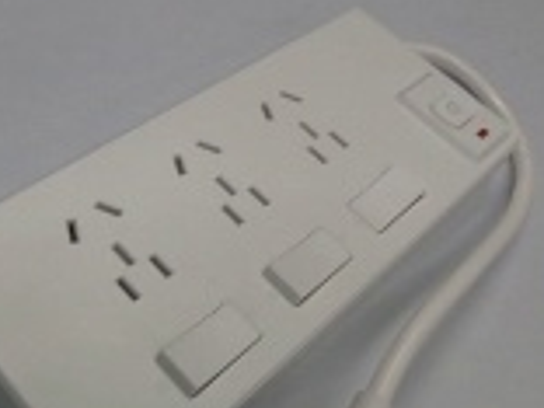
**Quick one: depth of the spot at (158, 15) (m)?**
0.314 meters

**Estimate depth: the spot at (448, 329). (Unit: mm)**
268 millimeters

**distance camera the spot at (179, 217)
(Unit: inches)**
8.9 inches

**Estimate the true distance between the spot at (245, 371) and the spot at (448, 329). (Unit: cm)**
9.1 centimeters

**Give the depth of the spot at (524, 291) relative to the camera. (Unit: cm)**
29.1 centimeters

